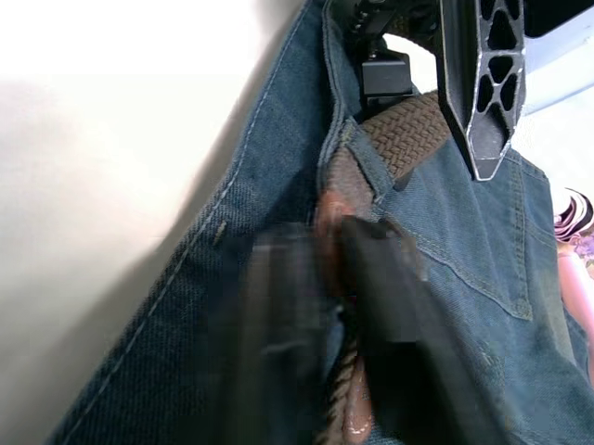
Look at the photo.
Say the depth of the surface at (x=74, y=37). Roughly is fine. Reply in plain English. In this image, the depth of the surface at (x=74, y=37) is roughly 10 cm.
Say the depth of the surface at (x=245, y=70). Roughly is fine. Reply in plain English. In this image, the depth of the surface at (x=245, y=70) is roughly 15 cm.
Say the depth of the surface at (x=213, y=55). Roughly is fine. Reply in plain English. In this image, the depth of the surface at (x=213, y=55) is roughly 14 cm.
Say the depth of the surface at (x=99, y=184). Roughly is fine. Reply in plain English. In this image, the depth of the surface at (x=99, y=184) is roughly 10 cm.
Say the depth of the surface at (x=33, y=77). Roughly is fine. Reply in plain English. In this image, the depth of the surface at (x=33, y=77) is roughly 9 cm.
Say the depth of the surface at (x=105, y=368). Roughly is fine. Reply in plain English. In this image, the depth of the surface at (x=105, y=368) is roughly 8 cm.
